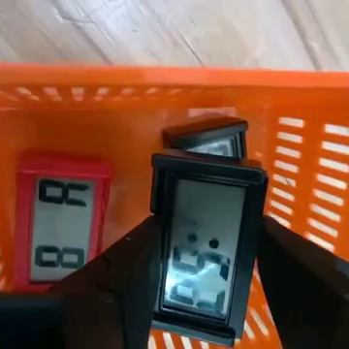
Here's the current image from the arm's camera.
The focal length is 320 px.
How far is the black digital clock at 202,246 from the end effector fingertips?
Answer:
0.4 in from the fingertips.
